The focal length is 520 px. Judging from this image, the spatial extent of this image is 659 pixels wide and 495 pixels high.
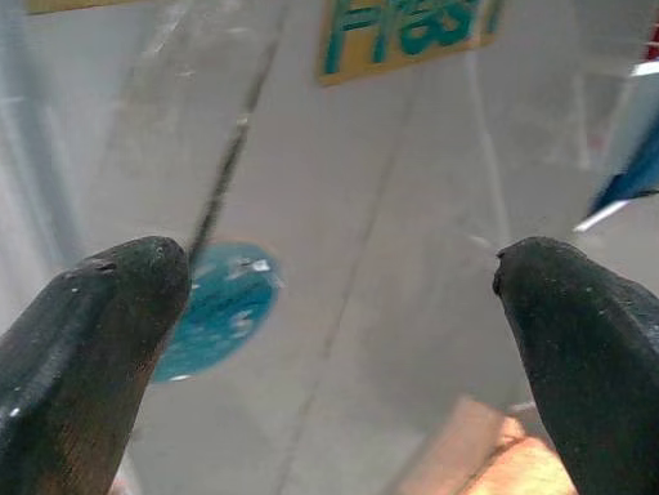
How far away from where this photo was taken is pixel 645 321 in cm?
7.1

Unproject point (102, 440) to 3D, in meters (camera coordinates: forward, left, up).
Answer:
(0.071, 0.031, -0.027)

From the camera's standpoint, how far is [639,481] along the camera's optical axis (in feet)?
0.224

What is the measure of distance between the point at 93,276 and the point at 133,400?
0.024 meters

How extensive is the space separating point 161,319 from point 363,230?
5.37 inches

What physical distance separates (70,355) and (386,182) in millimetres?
166

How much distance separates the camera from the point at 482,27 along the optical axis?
0.206m

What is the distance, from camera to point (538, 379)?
0.296ft

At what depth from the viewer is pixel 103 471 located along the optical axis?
0.239ft

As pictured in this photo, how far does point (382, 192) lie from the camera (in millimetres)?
216

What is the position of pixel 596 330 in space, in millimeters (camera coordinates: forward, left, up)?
(74, -37, -11)

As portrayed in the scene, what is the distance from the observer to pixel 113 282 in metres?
0.071

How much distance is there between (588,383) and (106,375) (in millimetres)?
67

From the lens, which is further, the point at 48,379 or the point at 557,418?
the point at 557,418

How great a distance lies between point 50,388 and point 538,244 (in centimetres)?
8.1

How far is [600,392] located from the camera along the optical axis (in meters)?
0.074

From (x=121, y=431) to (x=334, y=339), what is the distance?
0.175m

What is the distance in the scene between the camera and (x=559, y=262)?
8.9 cm

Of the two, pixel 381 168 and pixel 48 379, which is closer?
pixel 48 379

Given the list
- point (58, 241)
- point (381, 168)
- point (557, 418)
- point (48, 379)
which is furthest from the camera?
point (381, 168)

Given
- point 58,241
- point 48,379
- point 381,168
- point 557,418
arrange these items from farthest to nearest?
point 381,168 > point 58,241 > point 557,418 > point 48,379

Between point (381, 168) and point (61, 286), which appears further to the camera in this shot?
point (381, 168)

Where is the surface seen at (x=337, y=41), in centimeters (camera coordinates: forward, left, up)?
(15.3, -0.2, 6.1)
